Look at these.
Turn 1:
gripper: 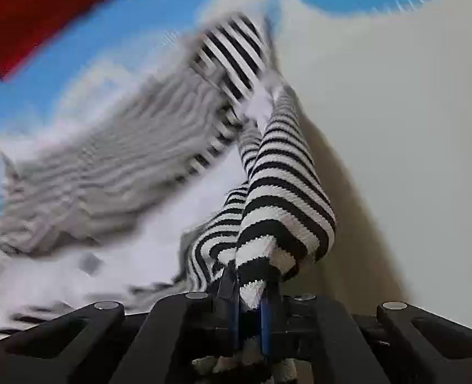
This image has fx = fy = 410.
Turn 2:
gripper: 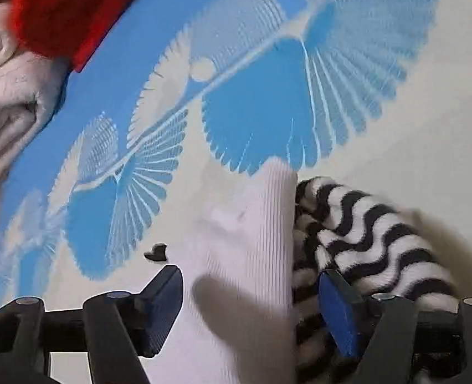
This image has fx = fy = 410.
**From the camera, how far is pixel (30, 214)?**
78.3 centimetres

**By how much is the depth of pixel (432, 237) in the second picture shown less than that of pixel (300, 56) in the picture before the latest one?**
23.0 centimetres

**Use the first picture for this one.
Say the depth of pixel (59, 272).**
39.8 centimetres

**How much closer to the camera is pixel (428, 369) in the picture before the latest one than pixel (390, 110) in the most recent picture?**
18.5 centimetres

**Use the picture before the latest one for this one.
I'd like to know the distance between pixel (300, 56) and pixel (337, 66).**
5.2 centimetres

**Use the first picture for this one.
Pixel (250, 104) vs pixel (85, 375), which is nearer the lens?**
pixel (85, 375)

